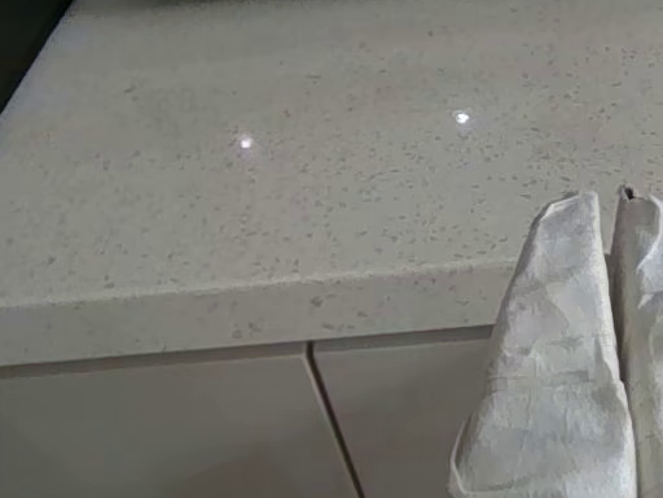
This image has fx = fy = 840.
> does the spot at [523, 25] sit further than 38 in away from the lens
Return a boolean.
false
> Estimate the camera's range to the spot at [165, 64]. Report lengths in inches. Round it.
19 in
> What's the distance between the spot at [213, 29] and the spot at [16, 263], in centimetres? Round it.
18 cm
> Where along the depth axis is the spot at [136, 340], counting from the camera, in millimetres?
350 mm
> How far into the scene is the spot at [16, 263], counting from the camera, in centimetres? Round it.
38 cm
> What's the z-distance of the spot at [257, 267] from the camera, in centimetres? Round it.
36 cm
